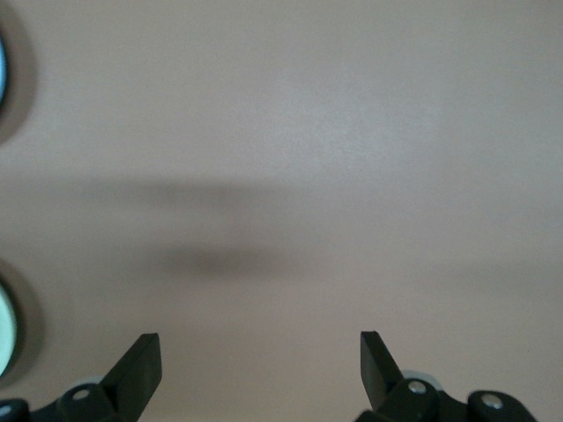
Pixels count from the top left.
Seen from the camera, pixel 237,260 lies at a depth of 41.7 centimetres.
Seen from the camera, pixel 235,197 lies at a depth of 40.5 centimetres.
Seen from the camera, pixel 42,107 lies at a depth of 38.4 centimetres.
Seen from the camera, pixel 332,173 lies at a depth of 40.2 centimetres.
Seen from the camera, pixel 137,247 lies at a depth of 41.2 centimetres.
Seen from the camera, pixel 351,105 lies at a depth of 39.0 centimetres.
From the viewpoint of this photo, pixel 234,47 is 37.8 centimetres away.
